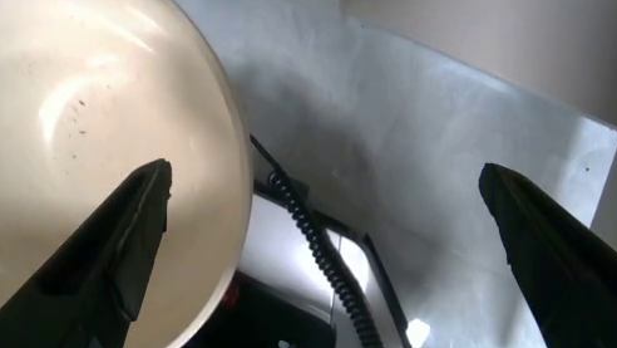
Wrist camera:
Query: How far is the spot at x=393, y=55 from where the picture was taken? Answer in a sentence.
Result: The spot at x=393, y=55 is at a depth of 0.641 meters.
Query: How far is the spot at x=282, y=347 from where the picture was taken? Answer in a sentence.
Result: The spot at x=282, y=347 is at a depth of 0.512 meters.
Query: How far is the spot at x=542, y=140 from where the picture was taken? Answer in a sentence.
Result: The spot at x=542, y=140 is at a depth of 0.624 meters.
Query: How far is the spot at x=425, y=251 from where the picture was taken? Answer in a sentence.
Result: The spot at x=425, y=251 is at a depth of 0.665 meters.
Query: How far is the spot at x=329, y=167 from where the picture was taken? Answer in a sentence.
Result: The spot at x=329, y=167 is at a depth of 0.673 meters.
